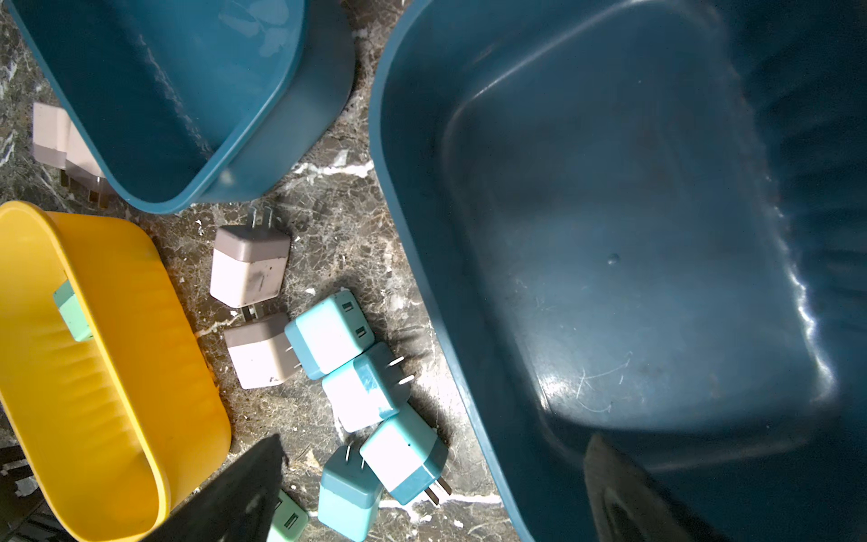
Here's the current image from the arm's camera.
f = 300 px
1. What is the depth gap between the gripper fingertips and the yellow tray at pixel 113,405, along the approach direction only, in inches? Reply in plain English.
Moving straight along its axis, the tool tip reaches the level of the yellow tray at pixel 113,405 after 6.0 in.
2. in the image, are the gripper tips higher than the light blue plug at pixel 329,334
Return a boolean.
False.
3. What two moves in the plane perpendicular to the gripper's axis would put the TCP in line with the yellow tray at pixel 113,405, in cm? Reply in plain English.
The sideways and vertical offset from the gripper's axis to the yellow tray at pixel 113,405 is 31.8 cm left and 15.5 cm down.
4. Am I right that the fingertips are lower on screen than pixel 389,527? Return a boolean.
False.
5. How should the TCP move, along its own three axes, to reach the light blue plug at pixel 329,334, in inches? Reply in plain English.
Measured from the fingertips in the end effector's frame, the light blue plug at pixel 329,334 lies 2.6 in left, 1.2 in down and 3.8 in forward.
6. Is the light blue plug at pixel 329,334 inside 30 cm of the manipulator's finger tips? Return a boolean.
True
